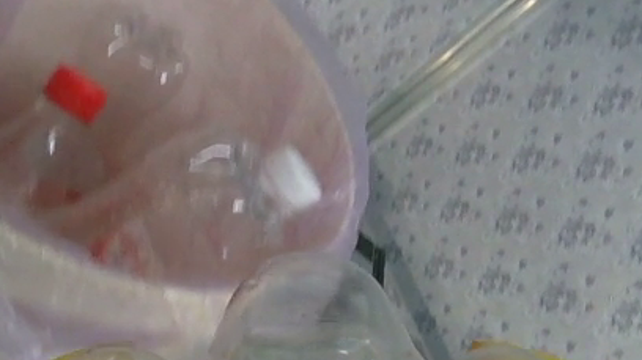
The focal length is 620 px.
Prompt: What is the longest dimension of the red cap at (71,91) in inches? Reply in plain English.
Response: It's 1.1 in long.

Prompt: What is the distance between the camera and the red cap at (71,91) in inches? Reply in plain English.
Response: About 12.3 in.

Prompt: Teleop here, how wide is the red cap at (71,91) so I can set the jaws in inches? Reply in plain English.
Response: 0.8 in or so.

